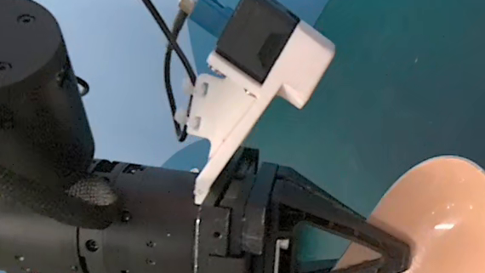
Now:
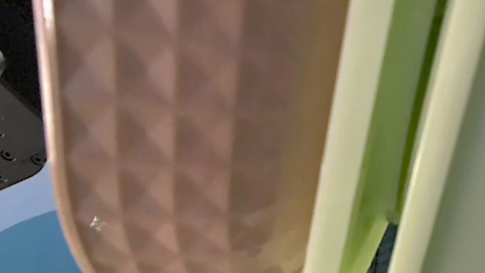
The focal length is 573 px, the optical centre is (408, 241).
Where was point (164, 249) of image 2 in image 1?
moved
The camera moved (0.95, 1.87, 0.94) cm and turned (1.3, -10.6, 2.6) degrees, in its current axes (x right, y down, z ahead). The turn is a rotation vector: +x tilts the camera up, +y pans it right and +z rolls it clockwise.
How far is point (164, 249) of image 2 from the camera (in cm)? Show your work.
Same point in image 1: it moved, so can't triangulate
Depth ≈ 9.6 cm
